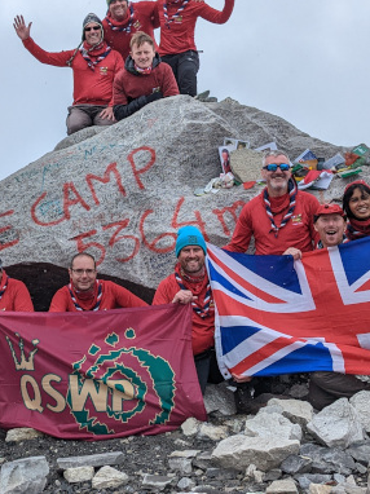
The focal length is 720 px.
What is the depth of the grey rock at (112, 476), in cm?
546.9
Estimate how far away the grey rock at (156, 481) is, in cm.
537.1
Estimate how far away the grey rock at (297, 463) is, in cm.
523.0
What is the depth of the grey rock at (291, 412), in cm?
610.2
